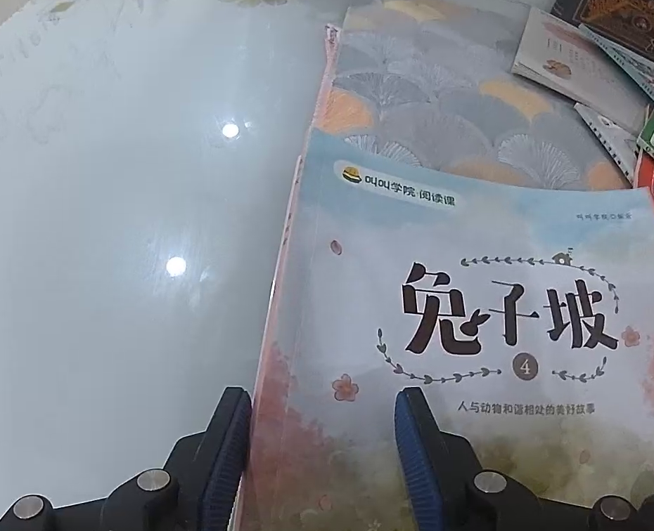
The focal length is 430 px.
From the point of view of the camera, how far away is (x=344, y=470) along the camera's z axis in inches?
4.31

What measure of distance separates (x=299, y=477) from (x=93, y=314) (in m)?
0.107

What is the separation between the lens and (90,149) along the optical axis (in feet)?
0.674

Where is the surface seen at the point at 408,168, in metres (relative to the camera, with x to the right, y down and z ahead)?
(0.033, -0.040, 0.170)

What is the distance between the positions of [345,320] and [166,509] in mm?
80

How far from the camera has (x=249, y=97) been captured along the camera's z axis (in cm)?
23.3

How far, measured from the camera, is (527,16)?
366 mm

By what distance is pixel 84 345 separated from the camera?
148mm

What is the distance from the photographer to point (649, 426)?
0.370ft

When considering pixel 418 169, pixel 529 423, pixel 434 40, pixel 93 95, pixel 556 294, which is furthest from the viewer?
pixel 434 40

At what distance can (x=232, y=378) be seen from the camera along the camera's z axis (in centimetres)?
14.7

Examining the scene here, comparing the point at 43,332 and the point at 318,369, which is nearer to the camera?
the point at 318,369

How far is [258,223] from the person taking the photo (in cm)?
18.5

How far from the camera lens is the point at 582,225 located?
16.0 cm

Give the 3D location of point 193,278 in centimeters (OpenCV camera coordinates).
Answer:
(-5.3, 0.5, 16.8)

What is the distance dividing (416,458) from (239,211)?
0.437 feet

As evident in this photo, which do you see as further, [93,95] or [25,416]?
[93,95]

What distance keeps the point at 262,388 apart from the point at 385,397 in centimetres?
3.6

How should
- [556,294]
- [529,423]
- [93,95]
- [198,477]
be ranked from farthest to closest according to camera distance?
[93,95] → [556,294] → [529,423] → [198,477]

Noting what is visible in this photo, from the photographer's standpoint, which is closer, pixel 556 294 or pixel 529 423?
pixel 529 423

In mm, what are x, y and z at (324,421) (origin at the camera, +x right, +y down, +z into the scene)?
(-1, 43, 115)

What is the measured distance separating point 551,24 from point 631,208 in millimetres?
323

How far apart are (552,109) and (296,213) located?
0.217 m
